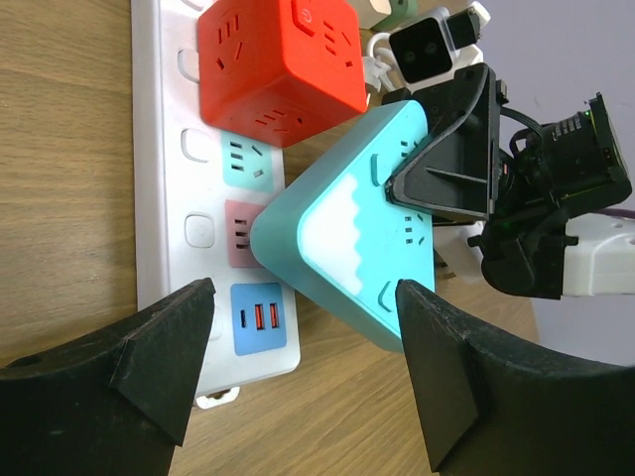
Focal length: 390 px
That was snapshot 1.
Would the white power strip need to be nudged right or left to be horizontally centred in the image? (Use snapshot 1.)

Right.

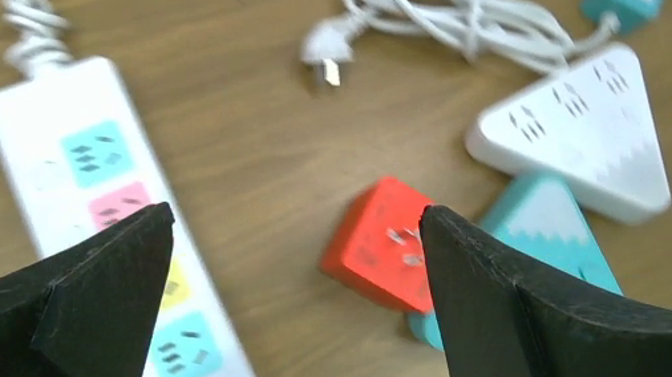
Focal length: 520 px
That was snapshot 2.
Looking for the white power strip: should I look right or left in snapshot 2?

Right.

